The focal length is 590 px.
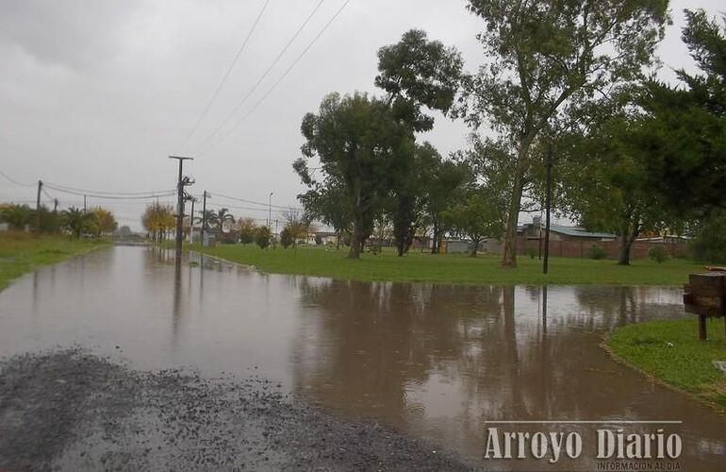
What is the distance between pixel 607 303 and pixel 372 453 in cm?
1450

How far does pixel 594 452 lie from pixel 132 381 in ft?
15.9

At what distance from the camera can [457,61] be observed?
122ft

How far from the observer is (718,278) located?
9250 mm

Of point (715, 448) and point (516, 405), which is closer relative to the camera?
point (715, 448)

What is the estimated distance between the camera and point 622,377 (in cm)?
781

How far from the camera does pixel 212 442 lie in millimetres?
4766

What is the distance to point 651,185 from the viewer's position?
9945 millimetres

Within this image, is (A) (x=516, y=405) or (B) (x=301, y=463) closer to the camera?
(B) (x=301, y=463)

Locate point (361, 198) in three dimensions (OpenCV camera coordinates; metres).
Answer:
(-0.10, -2.63, 41.56)

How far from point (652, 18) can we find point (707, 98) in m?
23.4

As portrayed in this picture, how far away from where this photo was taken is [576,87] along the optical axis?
96.5 feet

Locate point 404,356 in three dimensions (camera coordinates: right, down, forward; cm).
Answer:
(61, 180, 880)

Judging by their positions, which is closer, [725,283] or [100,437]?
[100,437]

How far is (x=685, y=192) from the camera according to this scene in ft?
31.7

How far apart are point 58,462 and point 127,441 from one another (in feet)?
1.81

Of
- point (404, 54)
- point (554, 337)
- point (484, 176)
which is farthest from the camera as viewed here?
point (484, 176)

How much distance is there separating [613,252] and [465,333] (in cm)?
5555

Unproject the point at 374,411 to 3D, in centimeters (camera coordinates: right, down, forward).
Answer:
(12, 177, 596)

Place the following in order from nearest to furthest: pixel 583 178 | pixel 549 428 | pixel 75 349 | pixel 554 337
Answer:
pixel 549 428
pixel 75 349
pixel 554 337
pixel 583 178

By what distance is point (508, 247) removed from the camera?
3303 centimetres

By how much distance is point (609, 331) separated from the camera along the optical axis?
467 inches

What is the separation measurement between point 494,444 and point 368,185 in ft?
116
